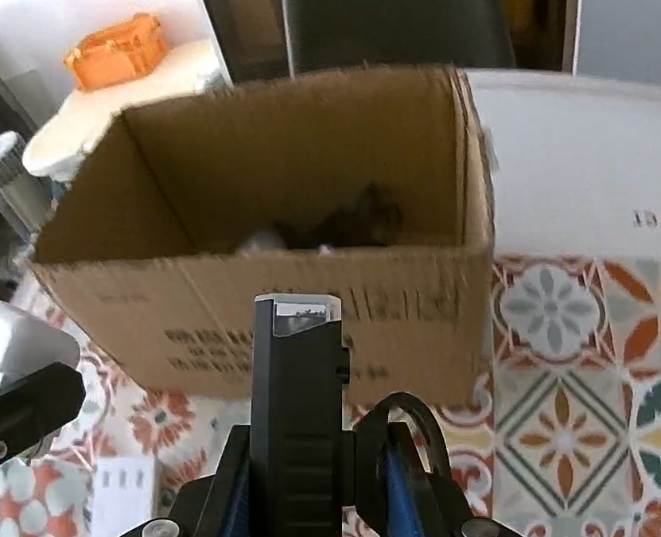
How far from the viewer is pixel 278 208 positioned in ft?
1.21

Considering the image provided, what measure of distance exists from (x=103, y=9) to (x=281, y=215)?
4.862 ft

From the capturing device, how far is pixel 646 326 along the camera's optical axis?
0.30 meters

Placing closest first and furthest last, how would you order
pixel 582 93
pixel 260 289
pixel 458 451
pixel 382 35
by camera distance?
pixel 260 289 < pixel 458 451 < pixel 582 93 < pixel 382 35

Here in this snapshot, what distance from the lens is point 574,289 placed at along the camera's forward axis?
0.33 meters

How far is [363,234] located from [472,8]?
63.2 centimetres

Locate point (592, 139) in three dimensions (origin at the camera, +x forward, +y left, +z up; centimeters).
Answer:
(43.7, -26.5, 13.6)

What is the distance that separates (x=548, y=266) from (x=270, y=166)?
8.59 inches

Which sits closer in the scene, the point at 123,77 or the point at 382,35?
the point at 382,35

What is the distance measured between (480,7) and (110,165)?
2.325 feet

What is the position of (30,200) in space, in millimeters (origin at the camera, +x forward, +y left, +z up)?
(1371, 967, 241)

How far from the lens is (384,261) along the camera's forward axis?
18.3 centimetres

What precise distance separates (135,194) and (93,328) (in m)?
0.11

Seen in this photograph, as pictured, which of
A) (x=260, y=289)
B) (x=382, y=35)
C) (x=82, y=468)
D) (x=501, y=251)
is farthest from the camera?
(x=382, y=35)

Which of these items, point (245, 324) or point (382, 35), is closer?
point (245, 324)

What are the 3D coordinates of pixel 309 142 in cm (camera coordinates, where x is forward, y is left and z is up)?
(31.8, 1.4, 8.4)

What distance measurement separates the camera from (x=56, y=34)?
1429 millimetres

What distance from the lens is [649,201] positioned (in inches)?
14.69

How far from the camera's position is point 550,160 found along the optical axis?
42.5 centimetres

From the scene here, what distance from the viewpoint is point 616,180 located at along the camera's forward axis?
15.58 inches

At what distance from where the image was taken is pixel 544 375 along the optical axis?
0.29 meters

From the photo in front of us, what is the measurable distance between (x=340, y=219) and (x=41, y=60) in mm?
1788

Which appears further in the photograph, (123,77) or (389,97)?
(123,77)
